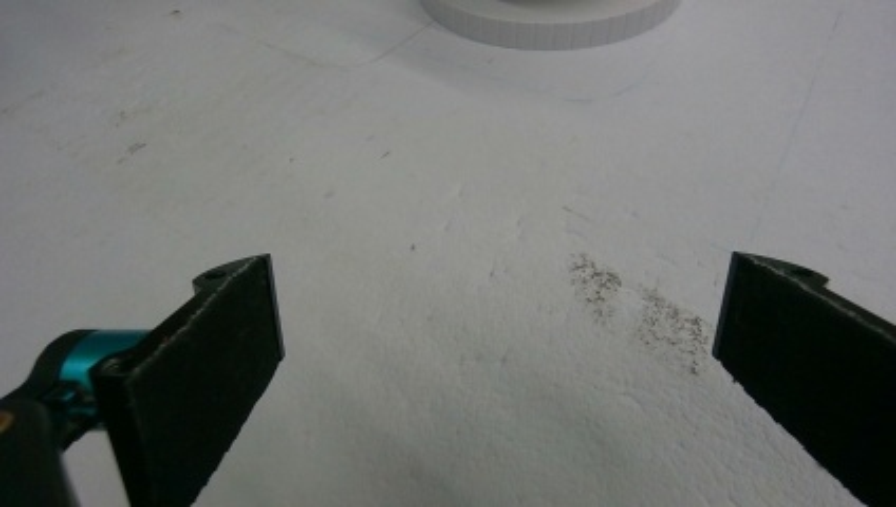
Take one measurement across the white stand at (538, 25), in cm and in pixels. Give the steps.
Actual span ≈ 11.8 cm
Edge pixels: (444, 25), (654, 25)
Span in the image = 654 - 444 = 210 px
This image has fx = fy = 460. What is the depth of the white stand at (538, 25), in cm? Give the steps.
Distance = focal length · actual span / span in the image = 460 · 11.8 / 210 = 25.8 cm
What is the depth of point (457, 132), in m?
0.22
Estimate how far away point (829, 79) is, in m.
0.22
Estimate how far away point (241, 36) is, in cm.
28.5
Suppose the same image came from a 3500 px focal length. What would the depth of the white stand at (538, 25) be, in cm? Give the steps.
Distance = focal length · actual span / span in the image = 3500 · 11.8 / 210 = 196.7 cm
